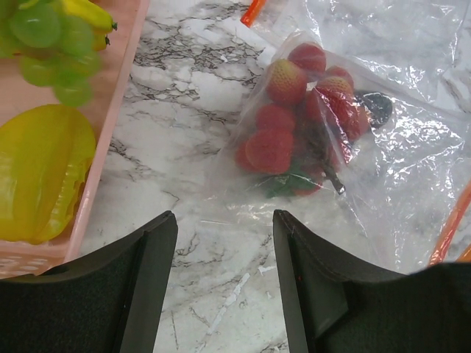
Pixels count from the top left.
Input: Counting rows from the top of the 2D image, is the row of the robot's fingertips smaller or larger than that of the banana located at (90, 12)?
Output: The row number is larger for the robot's fingertips.
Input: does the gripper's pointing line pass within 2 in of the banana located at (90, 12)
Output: no
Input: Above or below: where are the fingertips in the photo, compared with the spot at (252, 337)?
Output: The fingertips appear above the spot at (252, 337) in the photo.
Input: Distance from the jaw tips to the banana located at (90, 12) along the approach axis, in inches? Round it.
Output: Along where the gripper points, the separation between its tips and the banana located at (90, 12) is 5 in.
